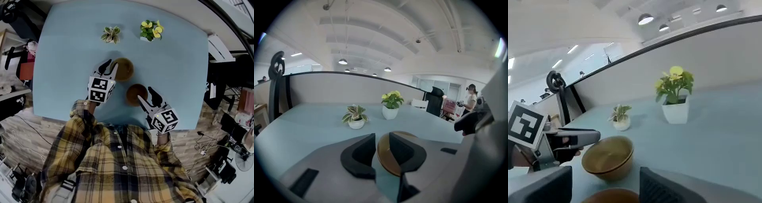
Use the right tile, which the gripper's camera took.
- Does the camera see pixel column 632, row 2 at a greater distance than the olive bowl at column 609, row 156?
- yes
- How far do you reckon pixel column 515, row 113 is from the olive bowl at column 609, row 156?
- 0.23 m
- Need to know the nearer one: pixel column 562, row 11 or pixel column 604, row 29.
- pixel column 562, row 11
- Could you estimate how far pixel column 561, row 42 is from the camera?
- 2.68 m
